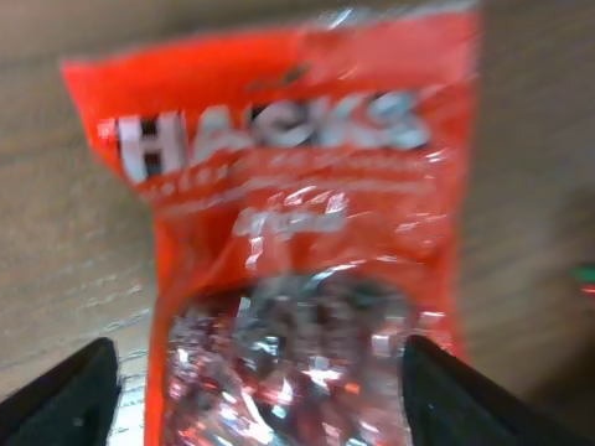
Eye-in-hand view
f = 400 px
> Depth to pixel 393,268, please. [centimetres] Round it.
Approximately 11 cm.
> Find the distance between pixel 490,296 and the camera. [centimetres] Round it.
It's 14 cm away.
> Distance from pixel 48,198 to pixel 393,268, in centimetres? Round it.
I get 11 cm.
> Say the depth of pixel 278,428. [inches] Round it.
Close to 4 in.
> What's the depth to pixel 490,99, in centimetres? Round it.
About 14 cm from the camera.
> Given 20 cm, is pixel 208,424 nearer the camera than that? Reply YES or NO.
YES
